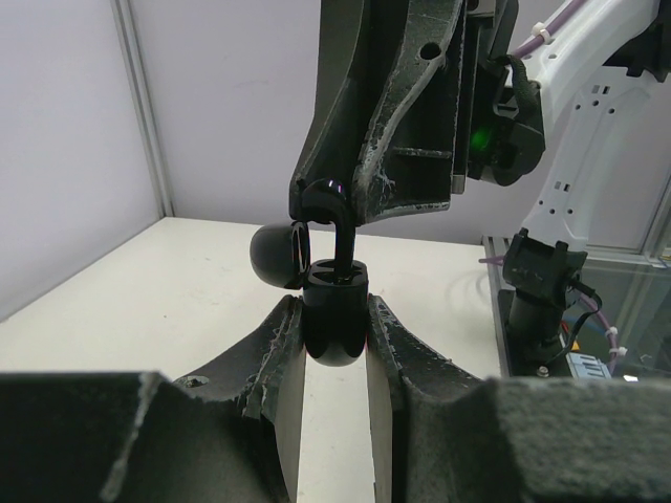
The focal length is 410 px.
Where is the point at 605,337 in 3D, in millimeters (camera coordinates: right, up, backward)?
(368, -113, -556)

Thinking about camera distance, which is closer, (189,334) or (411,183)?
(411,183)

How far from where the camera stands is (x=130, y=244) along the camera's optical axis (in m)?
0.823

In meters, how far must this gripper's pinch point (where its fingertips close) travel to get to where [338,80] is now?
0.089

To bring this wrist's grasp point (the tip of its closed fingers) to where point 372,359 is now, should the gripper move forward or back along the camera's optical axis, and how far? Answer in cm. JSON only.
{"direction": "back", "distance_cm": 3.9}

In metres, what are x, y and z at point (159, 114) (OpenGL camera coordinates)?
(-0.383, 0.306, -0.887)

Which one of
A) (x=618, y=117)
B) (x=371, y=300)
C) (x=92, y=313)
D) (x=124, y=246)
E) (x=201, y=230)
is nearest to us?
(x=371, y=300)

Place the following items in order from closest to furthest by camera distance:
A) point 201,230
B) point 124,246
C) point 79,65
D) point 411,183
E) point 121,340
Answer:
point 411,183 < point 121,340 < point 79,65 < point 124,246 < point 201,230

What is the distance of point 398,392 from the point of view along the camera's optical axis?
0.224ft

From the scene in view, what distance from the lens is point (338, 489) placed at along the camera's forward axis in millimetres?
372

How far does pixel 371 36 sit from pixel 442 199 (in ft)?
0.247

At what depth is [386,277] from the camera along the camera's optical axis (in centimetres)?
69.8

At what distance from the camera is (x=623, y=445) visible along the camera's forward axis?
30mm

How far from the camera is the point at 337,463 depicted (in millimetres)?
395

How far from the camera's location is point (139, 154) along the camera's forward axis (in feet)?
2.918

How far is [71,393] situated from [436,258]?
2.453ft

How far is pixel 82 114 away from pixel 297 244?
0.796 m

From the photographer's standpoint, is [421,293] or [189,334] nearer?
[189,334]

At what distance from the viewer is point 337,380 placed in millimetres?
490

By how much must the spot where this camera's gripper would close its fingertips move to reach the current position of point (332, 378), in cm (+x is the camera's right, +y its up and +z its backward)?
(-0.4, -13.0, -34.4)

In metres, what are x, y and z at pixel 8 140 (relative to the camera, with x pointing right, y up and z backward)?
(-0.493, 0.173, -0.613)

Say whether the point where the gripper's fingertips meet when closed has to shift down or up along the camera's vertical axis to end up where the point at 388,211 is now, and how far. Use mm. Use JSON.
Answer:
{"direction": "up", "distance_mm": 34}

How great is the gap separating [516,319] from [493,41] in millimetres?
373

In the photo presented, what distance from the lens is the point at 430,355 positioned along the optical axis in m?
0.091

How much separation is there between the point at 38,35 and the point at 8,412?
83.6 cm

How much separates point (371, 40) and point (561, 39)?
0.258m

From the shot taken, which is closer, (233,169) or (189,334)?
(189,334)
